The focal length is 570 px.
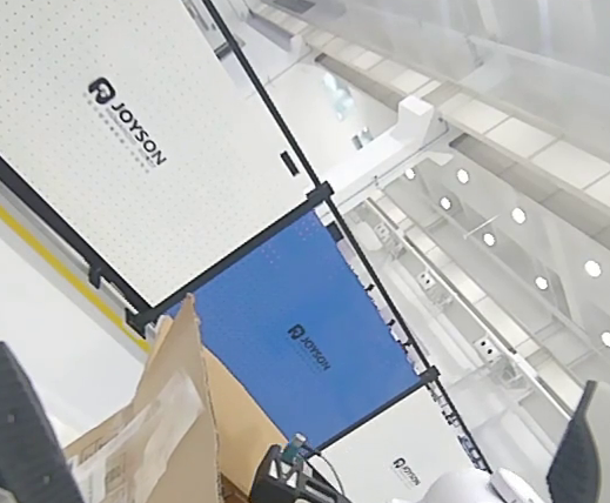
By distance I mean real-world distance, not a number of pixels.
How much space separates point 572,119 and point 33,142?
22.646ft

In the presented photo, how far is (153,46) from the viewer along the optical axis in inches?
93.09

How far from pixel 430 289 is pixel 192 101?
6171 millimetres

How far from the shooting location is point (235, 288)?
2.894 m

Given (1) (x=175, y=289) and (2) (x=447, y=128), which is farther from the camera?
(2) (x=447, y=128)

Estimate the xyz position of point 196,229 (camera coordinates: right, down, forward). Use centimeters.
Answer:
(-50.7, -10.3, 272.2)

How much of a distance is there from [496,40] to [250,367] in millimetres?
6444

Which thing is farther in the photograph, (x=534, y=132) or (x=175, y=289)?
(x=534, y=132)

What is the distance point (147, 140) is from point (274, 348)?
1.277m

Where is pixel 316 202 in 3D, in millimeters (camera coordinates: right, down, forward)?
(61, -231, 2802)

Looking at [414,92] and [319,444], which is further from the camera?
[414,92]

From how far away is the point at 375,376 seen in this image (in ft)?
11.095

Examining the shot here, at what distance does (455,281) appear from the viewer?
8216mm

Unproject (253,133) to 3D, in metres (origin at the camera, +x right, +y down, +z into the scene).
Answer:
(-0.225, -0.514, 2.605)

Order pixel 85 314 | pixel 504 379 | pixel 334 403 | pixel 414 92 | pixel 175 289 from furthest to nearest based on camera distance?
pixel 414 92 → pixel 504 379 → pixel 334 403 → pixel 175 289 → pixel 85 314

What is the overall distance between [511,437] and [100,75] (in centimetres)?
614.4

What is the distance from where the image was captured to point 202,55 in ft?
7.949

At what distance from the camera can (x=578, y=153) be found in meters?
7.599

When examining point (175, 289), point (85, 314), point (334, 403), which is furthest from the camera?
point (334, 403)

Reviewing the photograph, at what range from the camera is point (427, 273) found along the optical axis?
8.217 metres

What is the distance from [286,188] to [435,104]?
6.737 metres

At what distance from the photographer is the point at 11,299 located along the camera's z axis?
201.4 cm

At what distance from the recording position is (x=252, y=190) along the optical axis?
2.707 metres
